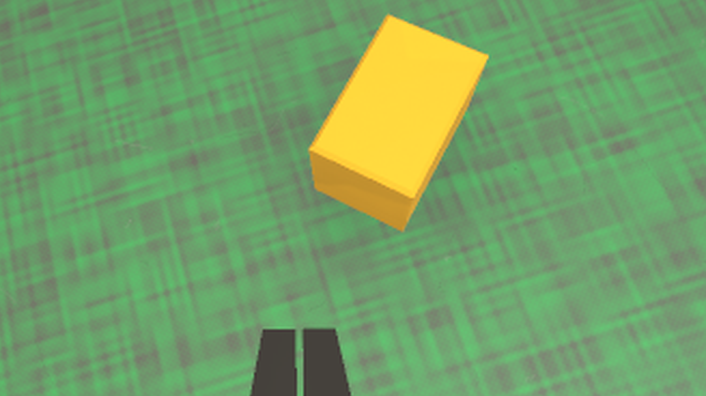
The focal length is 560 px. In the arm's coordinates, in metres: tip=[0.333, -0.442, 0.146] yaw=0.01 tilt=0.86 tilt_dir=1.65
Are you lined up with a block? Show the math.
Block: pixel (394, 121)
Where the gripper would land if lowered vertically: (318, 371)
Gap right in the picture ≈ 0.022 m
Gap up in the picture ≈ 0.057 m
Picture right, in the arm's axes = (cos(yaw), sin(yaw)) = (cos(0.01), sin(0.01)) = (1.000, 0.010)
Picture up, in the arm's axes = (-sin(yaw), cos(yaw)) = (-0.010, 1.000)
Move = gap right * picture right + gap up * picture up = 0.022 * (1.000, 0.010) + 0.057 * (-0.010, 1.000) = (0.021, 0.057) m
Target = tip + move = (0.333, -0.442) + (0.021, 0.057) = (0.354, -0.385) m
Distance to move = sqrt(0.021^2 + 0.057^2) = 0.061 m
Lined up (within 0.02 m)? 0.061 >= 0.02, so no
